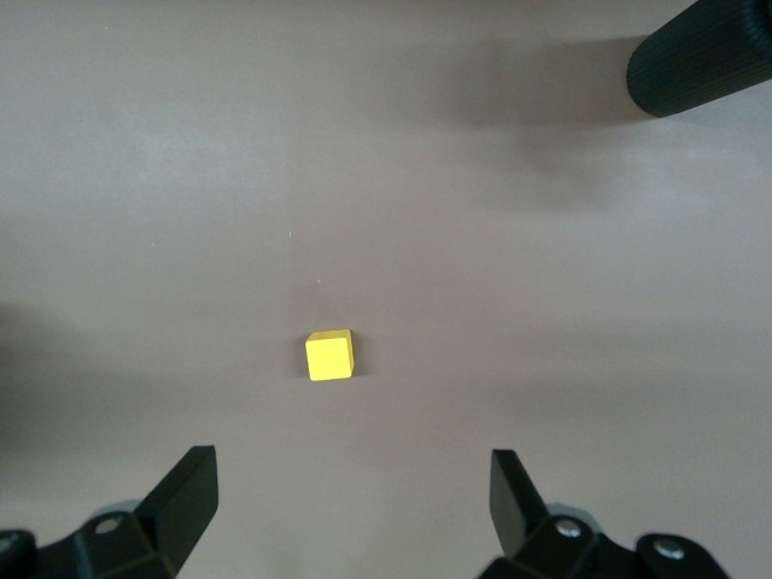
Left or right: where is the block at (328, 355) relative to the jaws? left
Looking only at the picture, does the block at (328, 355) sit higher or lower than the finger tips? higher
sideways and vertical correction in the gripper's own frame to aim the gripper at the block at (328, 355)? left 5.6 cm; down 5.9 cm
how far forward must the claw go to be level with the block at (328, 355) 37.8 cm
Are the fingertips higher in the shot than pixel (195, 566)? yes
